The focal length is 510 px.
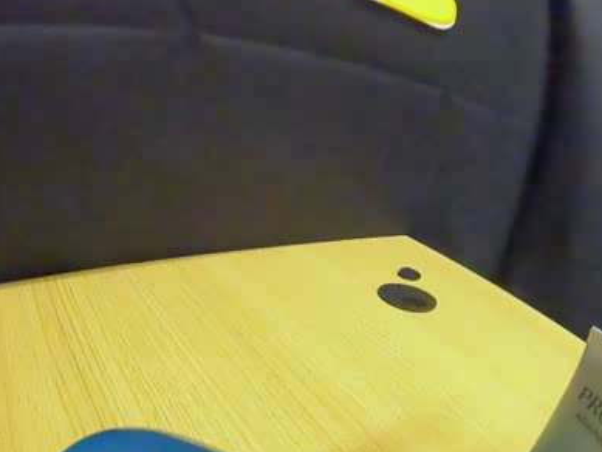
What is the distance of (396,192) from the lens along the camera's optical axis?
0.55 meters

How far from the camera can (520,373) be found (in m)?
0.36

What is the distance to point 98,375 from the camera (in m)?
0.28

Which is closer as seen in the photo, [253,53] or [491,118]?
[253,53]

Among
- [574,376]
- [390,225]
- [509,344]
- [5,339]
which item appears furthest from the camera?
[390,225]

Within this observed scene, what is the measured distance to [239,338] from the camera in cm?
34.4

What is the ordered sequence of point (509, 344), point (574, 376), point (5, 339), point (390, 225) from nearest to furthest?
1. point (574, 376)
2. point (5, 339)
3. point (509, 344)
4. point (390, 225)

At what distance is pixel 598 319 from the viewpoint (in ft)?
2.09

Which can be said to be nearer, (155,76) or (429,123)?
(155,76)

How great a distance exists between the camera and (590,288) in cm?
64.8

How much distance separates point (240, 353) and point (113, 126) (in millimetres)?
207

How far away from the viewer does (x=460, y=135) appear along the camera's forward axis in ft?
1.82

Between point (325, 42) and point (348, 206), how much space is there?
196 mm

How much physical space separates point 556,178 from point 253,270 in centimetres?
49.7

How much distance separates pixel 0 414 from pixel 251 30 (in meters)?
0.35

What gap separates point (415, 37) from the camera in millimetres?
457

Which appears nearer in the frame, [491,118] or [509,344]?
[509,344]

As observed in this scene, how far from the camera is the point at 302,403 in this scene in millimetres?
285

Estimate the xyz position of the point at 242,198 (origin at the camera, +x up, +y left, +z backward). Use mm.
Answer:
(28, 51, -447)

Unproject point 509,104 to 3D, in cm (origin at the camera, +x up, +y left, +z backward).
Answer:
(19.1, -27.1, -58.4)

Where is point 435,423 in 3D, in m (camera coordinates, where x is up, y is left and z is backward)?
(-0.131, -0.090, -0.284)

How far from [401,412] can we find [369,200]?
29.1cm
